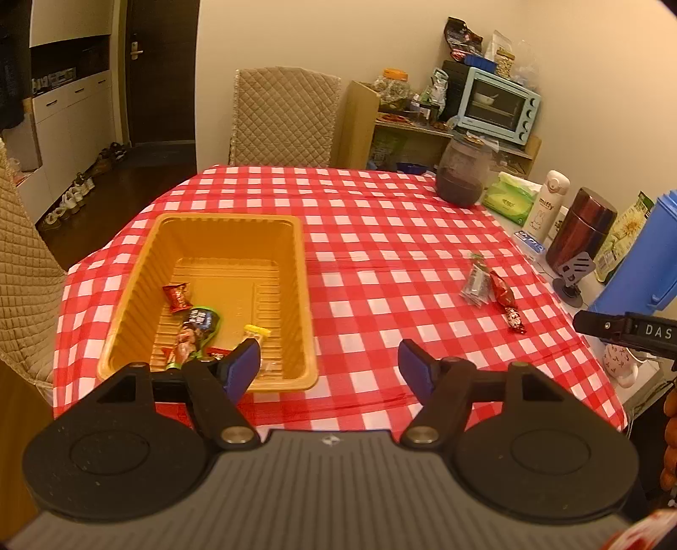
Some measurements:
> Which is nearer in depth, pixel [543, 328] or pixel [433, 39]?
A) pixel [433, 39] B) pixel [543, 328]
B
> From the camera, how far is pixel [461, 510]?
A) 3.7 centimeters B) 5.7 centimeters
A
> How far is pixel [87, 301] to pixel [188, 127]?
A) 294.2 centimeters B) 498.4 centimeters
A
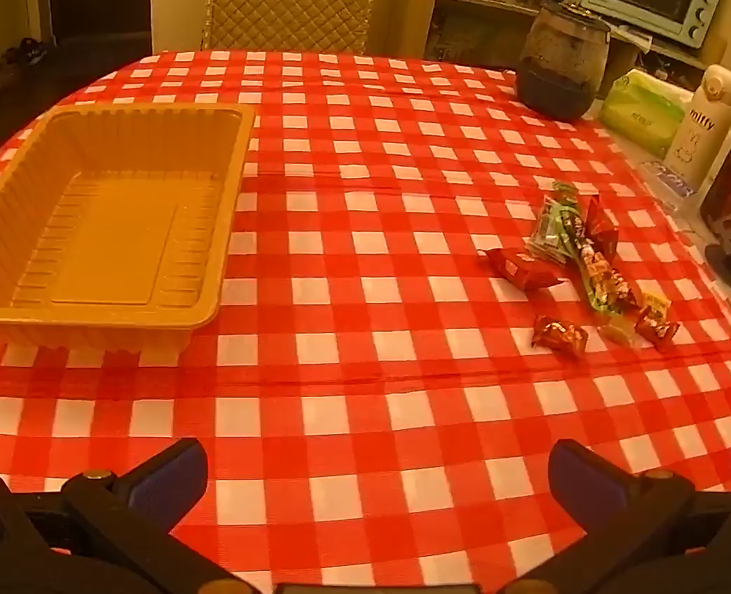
> Which is nearer in depth, pixel [486, 362] or pixel [227, 486]?
A) pixel [486, 362] B) pixel [227, 486]
B
> From the camera, how far is pixel [5, 343]?
A) 259.0 centimeters B) 64.3 centimeters C) 129.0 centimeters D) 32.0 centimeters
D
> How far is pixel [277, 466] to pixel [265, 346]?
A) 4.5 centimeters B) 9.3 centimeters C) 19.2 centimeters
B
